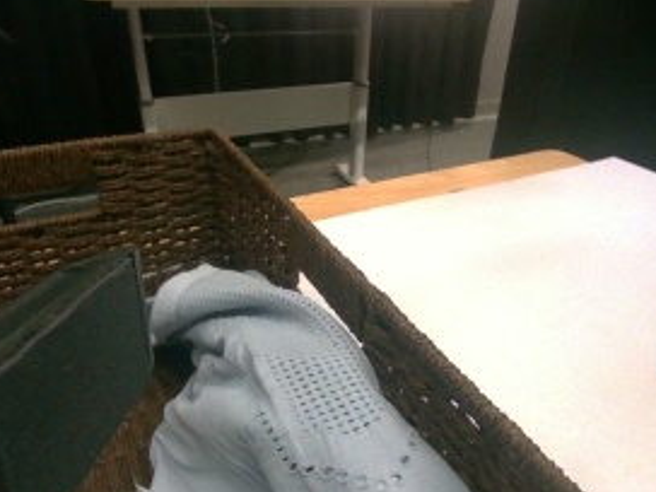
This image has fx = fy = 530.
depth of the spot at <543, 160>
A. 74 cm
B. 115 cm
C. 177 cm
A
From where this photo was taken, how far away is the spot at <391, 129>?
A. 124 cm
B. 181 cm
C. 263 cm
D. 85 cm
C
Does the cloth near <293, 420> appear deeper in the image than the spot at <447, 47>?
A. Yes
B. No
B
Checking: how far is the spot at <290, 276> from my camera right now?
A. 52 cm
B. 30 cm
B
